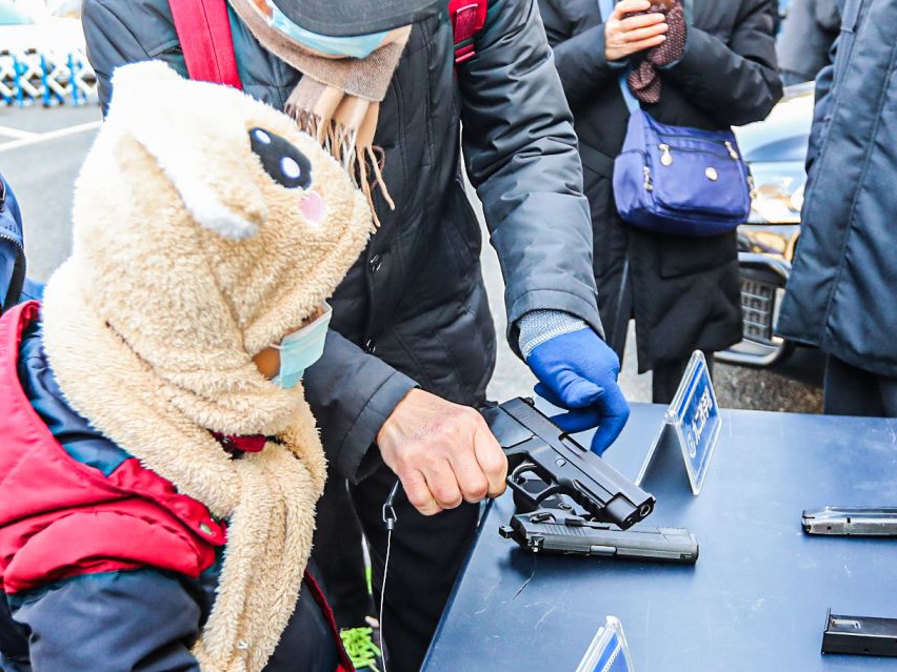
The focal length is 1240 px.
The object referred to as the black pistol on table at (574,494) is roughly 193 millimetres long.
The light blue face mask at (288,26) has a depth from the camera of 960 millimetres.
